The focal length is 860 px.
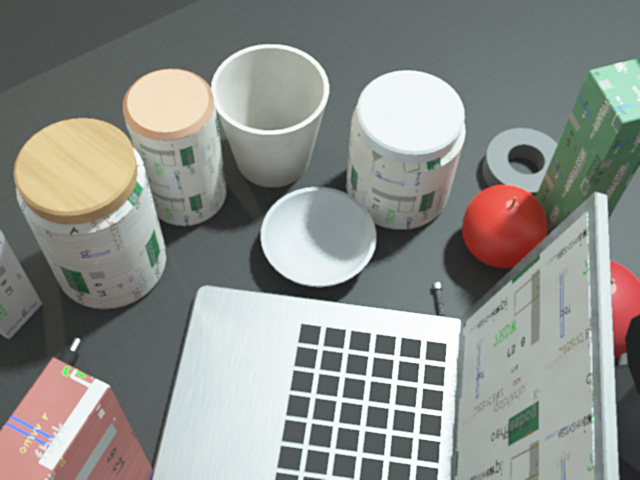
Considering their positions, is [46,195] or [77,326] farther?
[77,326]

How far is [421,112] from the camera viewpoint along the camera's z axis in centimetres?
63.7

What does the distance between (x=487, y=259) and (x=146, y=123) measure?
27.6 centimetres

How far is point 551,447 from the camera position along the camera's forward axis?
466 mm

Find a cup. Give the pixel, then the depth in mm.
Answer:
(271,104), 734 mm

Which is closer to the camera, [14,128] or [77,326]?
[77,326]

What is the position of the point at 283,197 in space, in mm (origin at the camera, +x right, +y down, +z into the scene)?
(-29, -34, 692)

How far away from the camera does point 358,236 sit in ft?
2.270

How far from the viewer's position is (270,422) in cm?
60.8

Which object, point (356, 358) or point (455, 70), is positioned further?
point (455, 70)

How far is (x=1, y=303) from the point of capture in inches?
24.25

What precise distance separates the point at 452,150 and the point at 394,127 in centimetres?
4.8

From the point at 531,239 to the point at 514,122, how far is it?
0.161 m

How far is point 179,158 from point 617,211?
0.368 metres

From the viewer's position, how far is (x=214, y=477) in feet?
1.925

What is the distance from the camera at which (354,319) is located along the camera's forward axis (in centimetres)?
65.1

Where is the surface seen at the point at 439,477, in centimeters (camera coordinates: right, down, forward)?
(8.2, 16.4, 59.0)

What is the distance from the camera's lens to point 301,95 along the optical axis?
71.5 cm

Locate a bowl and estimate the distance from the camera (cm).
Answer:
[318,236], 69.8 cm
